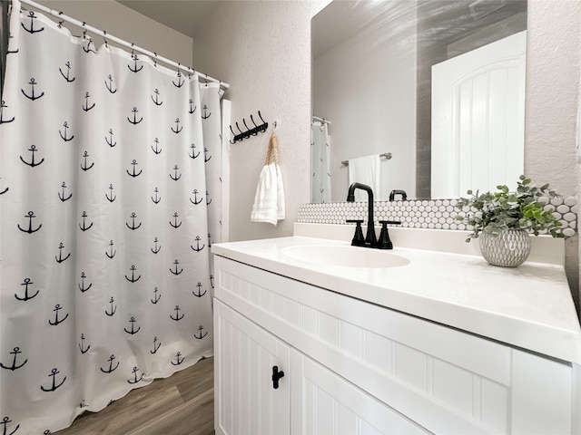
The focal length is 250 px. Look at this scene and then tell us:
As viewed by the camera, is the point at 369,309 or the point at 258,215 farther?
the point at 258,215

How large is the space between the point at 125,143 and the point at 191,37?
141cm

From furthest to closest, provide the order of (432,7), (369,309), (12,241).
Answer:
(12,241) > (432,7) > (369,309)

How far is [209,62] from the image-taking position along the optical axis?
77.1 inches

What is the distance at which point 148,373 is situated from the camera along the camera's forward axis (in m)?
1.35

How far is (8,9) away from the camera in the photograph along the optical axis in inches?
41.8

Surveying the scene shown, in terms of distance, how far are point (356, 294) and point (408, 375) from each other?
0.45 ft

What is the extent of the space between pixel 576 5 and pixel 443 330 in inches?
33.5

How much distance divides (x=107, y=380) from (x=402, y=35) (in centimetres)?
199

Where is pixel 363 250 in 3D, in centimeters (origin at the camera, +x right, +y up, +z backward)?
(25, -11, -85)

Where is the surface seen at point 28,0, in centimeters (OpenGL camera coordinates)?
(-111, 92, -106)

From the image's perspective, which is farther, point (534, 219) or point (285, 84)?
point (285, 84)

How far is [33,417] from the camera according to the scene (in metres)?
1.04

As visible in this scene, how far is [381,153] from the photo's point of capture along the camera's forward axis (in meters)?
0.95

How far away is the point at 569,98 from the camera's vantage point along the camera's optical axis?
0.60 meters

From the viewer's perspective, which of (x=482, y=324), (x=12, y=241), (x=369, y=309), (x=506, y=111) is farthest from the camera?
(x=12, y=241)

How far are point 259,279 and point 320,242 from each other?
41 cm

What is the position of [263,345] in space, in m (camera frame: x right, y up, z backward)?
(-0.07, -0.35, -0.67)

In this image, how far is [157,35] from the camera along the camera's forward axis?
1.92 meters

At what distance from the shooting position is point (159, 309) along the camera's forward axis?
1.42m

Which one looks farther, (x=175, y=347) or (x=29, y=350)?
(x=175, y=347)

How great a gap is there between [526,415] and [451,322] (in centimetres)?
11

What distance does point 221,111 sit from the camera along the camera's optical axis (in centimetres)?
175
